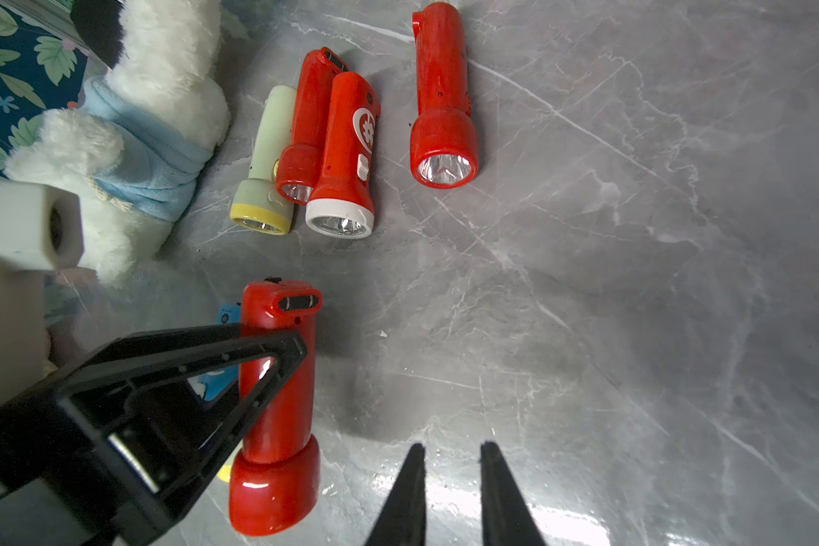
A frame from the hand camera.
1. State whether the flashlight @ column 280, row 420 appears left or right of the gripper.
Left
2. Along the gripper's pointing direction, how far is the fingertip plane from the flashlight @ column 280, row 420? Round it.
Roughly 2 in
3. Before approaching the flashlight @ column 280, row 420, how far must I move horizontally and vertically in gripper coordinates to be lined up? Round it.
Left 3 in, down 2 in
